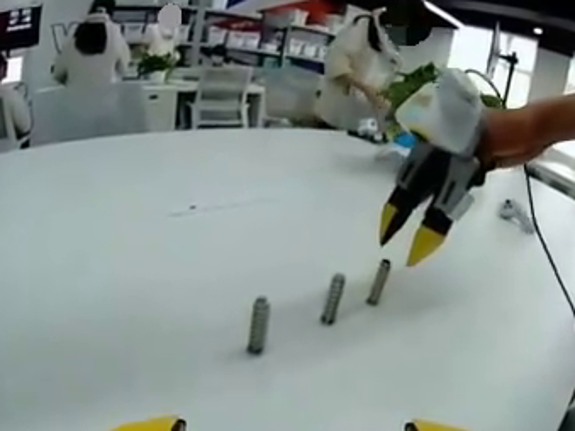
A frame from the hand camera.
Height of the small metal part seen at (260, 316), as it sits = 2.2 inches
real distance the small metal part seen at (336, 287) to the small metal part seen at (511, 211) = 28.5 inches
